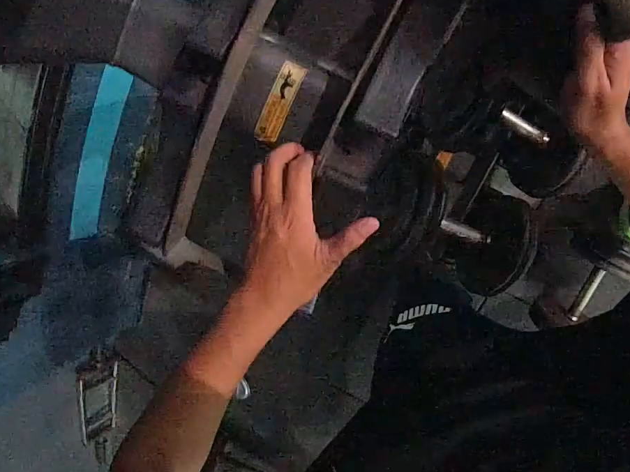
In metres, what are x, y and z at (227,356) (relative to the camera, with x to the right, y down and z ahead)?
(-0.085, 0.110, 0.383)

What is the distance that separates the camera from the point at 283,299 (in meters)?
0.381

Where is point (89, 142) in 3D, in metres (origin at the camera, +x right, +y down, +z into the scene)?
(-0.584, -0.200, 0.967)

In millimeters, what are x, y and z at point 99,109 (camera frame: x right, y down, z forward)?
(-549, -273, 936)

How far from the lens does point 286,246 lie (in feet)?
1.241

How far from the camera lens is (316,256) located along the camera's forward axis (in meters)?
0.381

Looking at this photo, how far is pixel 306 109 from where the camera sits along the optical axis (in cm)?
41.3

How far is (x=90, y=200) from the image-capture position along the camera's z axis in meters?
1.090

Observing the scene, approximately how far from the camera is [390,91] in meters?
0.360

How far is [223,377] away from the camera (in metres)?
0.379

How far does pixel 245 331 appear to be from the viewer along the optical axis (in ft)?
1.255

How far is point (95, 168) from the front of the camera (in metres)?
1.042
